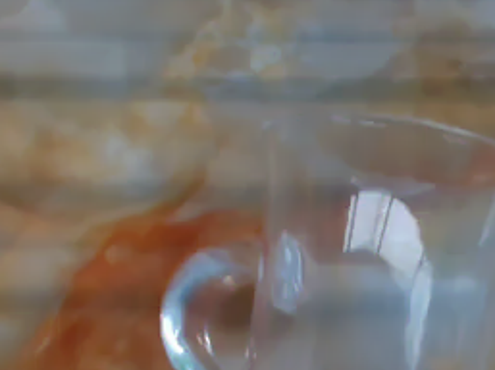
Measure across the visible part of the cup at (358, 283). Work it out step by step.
Real size ~ 10.5 cm
Endpoints: (226, 247), (493, 321)
Size in the image = sqrt((493 - 226)**2 + (321 - 247)**2) = 277 px
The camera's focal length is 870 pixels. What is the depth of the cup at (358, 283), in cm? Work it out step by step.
Depth = focal length * real size / size in the image = 870 * 10.5 / 277 = 33.0 cm
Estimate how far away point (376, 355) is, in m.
0.33
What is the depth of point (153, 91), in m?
0.33
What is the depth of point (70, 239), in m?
0.33
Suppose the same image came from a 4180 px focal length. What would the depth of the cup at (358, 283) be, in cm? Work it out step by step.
Depth = focal length * real size / size in the image = 4180 * 10.5 / 277 = 158.4 cm
